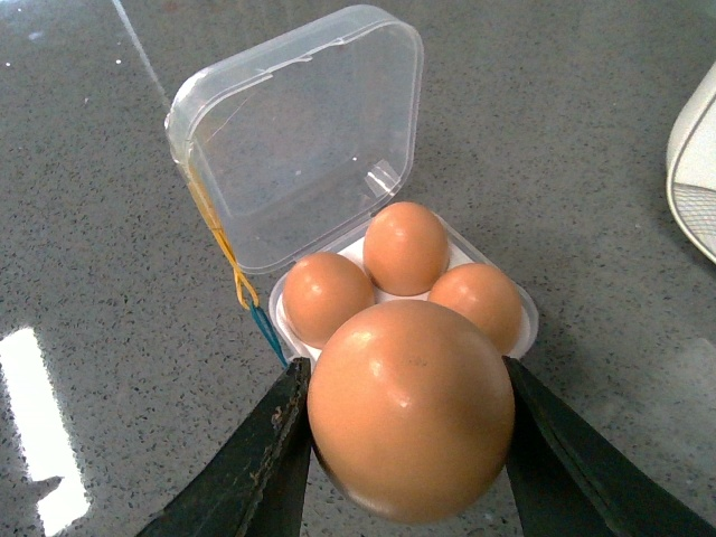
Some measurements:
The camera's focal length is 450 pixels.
estimated 3D distance, point (x=94, y=26) to point (x=464, y=116) = 41.3 cm
point (x=536, y=471) depth from viewpoint = 7.7 cm
closer to camera (point (x=527, y=506) vs point (x=133, y=337)) = point (x=527, y=506)
measured depth of point (x=642, y=478) = 6.6 cm
